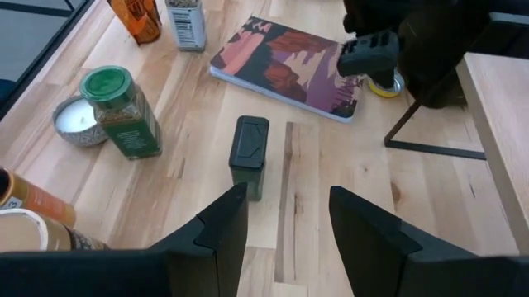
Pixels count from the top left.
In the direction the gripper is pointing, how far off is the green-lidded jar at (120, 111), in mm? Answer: 152 mm
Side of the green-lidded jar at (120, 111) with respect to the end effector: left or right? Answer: left
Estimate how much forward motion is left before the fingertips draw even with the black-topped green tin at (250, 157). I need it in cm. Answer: 12.5 cm
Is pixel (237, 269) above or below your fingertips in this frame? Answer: below
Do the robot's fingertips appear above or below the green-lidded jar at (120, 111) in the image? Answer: below
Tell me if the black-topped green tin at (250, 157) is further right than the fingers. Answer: no
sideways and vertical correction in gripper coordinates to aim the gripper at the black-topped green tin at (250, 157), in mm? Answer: left 25 mm; down 34 mm
